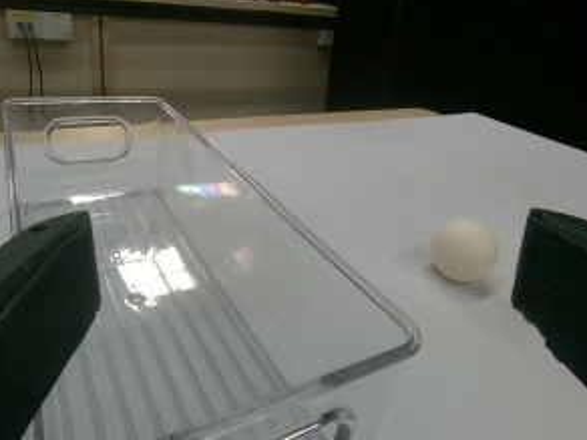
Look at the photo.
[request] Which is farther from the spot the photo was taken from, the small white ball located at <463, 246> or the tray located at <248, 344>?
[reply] the small white ball
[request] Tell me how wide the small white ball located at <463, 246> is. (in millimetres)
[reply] 37 mm
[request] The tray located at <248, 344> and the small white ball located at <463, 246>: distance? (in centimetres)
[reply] 14.3 cm
